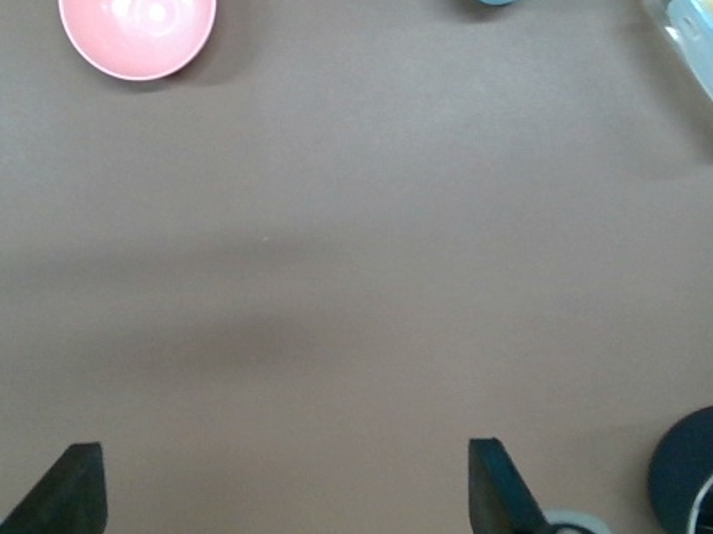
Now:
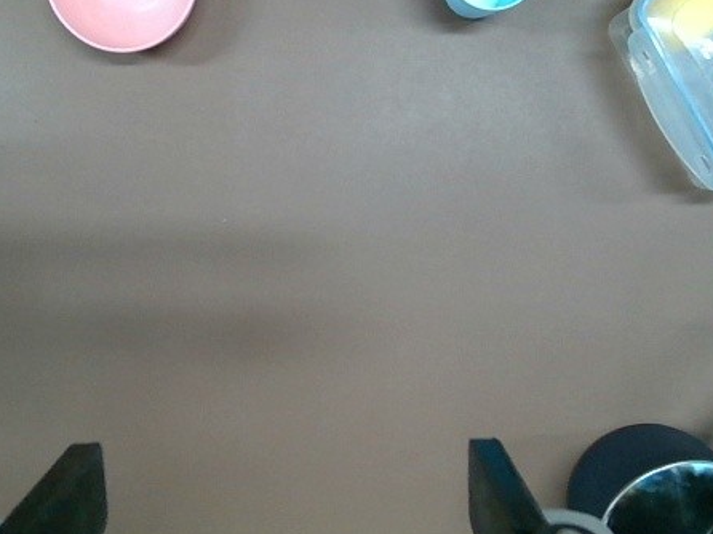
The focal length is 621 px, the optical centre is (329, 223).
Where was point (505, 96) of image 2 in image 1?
[542, 81]
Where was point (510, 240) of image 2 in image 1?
[562, 228]
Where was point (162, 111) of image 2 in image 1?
[191, 134]
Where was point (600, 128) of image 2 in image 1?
[644, 103]
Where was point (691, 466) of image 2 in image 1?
out of view
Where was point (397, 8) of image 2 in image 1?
[420, 3]
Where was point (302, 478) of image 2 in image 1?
[372, 494]
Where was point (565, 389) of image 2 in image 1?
[634, 376]
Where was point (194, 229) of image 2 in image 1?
[235, 251]
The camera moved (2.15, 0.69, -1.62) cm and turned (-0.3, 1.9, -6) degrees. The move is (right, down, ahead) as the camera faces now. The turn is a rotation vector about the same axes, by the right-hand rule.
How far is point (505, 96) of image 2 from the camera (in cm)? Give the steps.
Same point in image 1: (542, 81)
Lens distortion: small
Without the rotation = (542, 81) rotated by (0.3, -1.9, 6) degrees = (533, 101)
Disparity in x = 533 - 505 = 28 px
Pixels from centre = 533 - 329 = 204 px
Depth = (focal length * move right - pixels from centre * move ahead) / disparity = (621 * 2.15 - 204 * (-1.62)) / 28 = (1335.15 - (-330.48)) / 28 = 1665.63 / 28 = 59.5 cm
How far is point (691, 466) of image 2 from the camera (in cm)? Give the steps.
Same point in image 1: out of view, so can't triangulate
Depth: about 54.4 cm
